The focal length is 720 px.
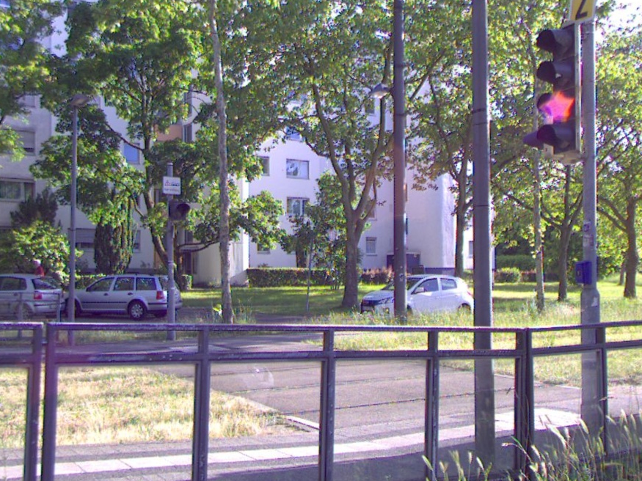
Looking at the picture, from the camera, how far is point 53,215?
141ft

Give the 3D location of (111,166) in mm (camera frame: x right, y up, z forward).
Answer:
(-12213, 4129, 41272)

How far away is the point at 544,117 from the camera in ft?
22.5

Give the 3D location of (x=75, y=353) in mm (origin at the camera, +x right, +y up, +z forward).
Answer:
(-4055, -1794, 11591)

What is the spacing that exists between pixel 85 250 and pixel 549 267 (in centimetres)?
4177

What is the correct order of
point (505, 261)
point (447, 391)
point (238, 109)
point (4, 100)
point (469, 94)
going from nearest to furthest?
1. point (469, 94)
2. point (447, 391)
3. point (238, 109)
4. point (4, 100)
5. point (505, 261)

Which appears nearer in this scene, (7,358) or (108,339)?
(7,358)

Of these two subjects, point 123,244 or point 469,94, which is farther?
point 123,244

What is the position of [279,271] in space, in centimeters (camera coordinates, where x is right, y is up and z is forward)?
(-278, -198, 4763)

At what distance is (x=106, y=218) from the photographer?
40657 mm

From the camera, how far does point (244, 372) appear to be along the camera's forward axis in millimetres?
9369

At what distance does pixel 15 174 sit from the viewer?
137 feet

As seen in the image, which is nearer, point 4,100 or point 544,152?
point 544,152

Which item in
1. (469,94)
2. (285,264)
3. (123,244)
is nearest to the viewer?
(469,94)

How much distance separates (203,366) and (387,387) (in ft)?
10.3

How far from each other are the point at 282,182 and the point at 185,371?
45083mm

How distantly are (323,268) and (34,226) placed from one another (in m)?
19.4

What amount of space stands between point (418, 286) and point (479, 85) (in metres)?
18.4

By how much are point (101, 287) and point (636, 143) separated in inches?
1247

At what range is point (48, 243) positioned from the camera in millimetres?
37934

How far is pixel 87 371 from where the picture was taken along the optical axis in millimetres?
9316

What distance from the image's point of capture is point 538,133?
6547 millimetres

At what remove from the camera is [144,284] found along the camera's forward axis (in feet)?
75.2
